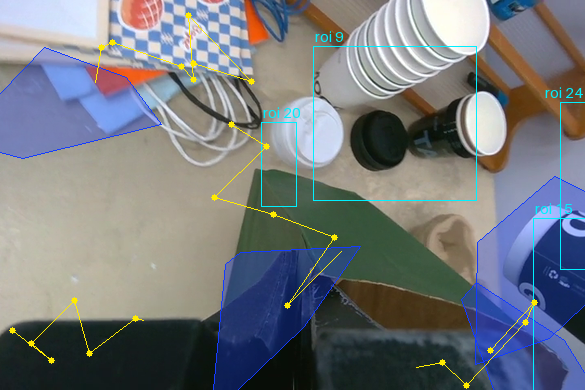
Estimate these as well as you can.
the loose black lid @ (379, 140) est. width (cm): 9
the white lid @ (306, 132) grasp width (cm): 9
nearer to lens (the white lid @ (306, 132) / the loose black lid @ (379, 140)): white lid
